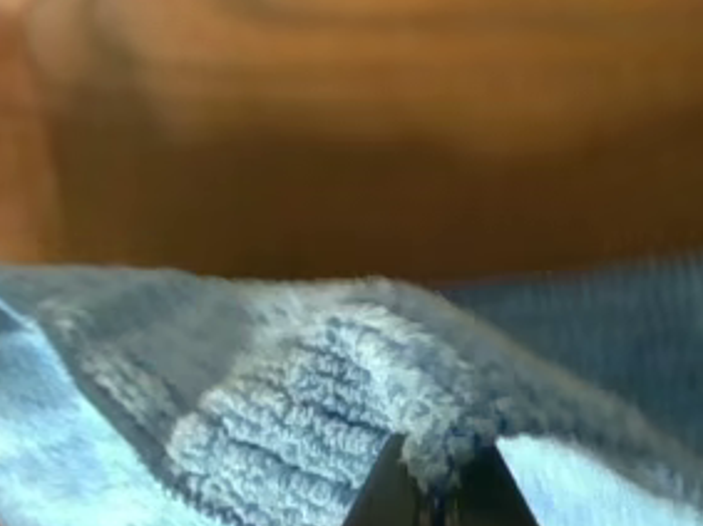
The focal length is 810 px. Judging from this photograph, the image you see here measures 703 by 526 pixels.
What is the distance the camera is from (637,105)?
6.63 inches

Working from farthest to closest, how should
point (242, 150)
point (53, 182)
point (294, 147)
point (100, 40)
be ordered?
1. point (53, 182)
2. point (100, 40)
3. point (242, 150)
4. point (294, 147)

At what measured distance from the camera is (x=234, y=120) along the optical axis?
0.283 metres

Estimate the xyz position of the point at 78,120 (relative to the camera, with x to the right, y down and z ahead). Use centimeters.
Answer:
(-12.4, -6.6, 37.7)

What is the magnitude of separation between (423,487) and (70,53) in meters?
0.360

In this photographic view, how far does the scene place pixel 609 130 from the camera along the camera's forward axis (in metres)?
0.173

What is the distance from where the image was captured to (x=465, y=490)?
0.078 metres

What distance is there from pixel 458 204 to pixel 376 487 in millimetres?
134

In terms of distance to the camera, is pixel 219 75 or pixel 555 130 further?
pixel 219 75

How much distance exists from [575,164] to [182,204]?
169mm

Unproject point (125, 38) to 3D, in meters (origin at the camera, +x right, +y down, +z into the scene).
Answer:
(-0.095, -0.096, 0.346)

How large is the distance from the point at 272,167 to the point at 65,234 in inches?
6.10

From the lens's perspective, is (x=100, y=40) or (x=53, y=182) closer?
(x=100, y=40)

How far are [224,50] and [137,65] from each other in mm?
64

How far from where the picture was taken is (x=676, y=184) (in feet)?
0.530

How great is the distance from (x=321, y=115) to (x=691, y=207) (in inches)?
4.86

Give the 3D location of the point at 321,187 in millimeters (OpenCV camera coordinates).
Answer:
(-8, -23, 247)

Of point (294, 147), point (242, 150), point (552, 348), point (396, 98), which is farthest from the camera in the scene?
point (242, 150)

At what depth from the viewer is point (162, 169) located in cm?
31.8

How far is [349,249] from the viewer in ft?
0.777

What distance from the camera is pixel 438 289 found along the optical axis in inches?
8.27

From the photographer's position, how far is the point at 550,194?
18.5 cm

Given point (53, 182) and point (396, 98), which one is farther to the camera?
point (53, 182)
